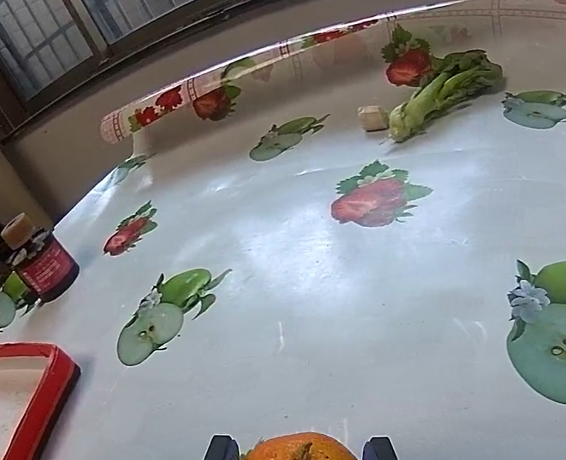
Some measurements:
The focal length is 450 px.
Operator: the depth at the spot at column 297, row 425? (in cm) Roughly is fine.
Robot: 20 cm.
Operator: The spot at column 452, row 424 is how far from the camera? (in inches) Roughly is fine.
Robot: 7 in.
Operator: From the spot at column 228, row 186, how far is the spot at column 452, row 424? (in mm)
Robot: 327 mm.
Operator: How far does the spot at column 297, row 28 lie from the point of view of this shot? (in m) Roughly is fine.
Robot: 1.25 m.
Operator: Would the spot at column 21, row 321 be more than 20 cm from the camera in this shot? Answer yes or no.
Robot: Yes.
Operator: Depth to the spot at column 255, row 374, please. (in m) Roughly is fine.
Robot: 0.24 m.
